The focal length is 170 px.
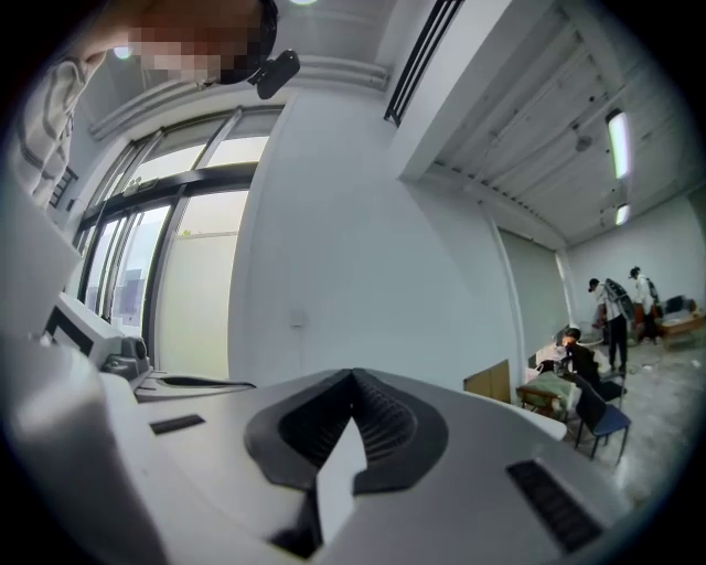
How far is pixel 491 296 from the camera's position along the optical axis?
4.042 ft

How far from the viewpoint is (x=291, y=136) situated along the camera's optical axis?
1.135 m

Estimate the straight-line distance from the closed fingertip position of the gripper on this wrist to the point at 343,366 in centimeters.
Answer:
81.0

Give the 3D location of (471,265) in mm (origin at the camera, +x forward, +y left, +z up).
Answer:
(1243, -985, 161)

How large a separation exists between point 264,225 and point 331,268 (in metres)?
0.489

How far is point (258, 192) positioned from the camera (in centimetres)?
93.7

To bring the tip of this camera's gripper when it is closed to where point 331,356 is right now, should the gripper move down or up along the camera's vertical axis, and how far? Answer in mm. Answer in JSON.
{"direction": "down", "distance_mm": 323}

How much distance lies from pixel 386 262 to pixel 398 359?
58.8 centimetres

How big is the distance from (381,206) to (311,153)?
730mm

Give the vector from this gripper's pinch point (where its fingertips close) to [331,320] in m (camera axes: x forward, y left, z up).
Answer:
(0.757, 0.119, -0.139)

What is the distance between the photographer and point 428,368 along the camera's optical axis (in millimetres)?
927

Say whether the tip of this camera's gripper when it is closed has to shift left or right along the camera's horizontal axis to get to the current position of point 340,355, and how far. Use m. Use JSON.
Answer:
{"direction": "left", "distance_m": 0.072}

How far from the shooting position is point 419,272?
3.534 ft

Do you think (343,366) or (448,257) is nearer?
(343,366)

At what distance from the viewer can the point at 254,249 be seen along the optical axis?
2.789 feet

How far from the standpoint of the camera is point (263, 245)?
869 millimetres

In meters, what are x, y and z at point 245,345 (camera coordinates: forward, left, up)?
(0.727, 0.556, -0.312)

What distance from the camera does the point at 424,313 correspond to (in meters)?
1.008

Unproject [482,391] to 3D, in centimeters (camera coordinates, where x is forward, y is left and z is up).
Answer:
(97.0, -98.4, -82.7)

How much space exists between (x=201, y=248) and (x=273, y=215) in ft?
2.469

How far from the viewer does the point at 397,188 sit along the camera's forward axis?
1233 mm

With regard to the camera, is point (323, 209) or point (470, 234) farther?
point (470, 234)

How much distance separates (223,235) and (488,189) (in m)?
2.804

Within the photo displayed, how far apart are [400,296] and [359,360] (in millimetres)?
448

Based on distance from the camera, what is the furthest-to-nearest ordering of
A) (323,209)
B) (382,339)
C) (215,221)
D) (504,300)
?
(504,300)
(215,221)
(323,209)
(382,339)

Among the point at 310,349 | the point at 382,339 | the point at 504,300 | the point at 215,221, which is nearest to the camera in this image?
the point at 310,349

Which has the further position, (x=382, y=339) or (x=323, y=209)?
(x=323, y=209)
